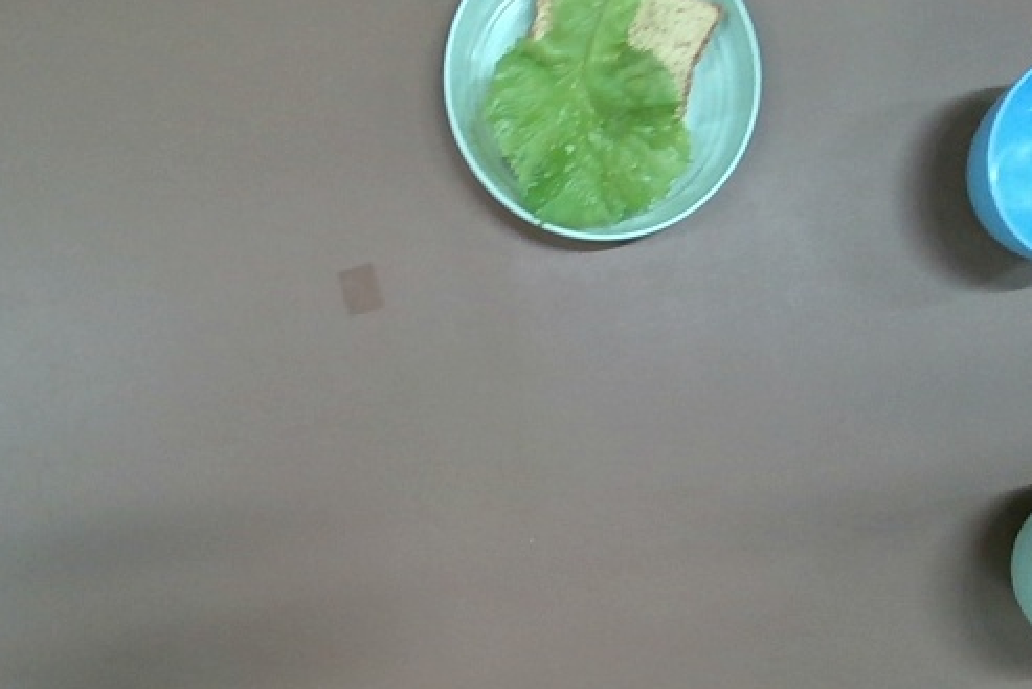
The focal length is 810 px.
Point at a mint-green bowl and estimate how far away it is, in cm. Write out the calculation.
Pixel: (490, 19)
Edge pixels: (444, 81), (760, 81)
Size in pixels = 760 − 444 = 316 px
Real size ≈ 19.9 cm
Distance from the camera = focal length × real size / size in pixels = 810 × 19.9 / 316 = 51.0 cm
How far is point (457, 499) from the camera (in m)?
0.539
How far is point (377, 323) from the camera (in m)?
0.528
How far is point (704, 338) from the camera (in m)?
0.539
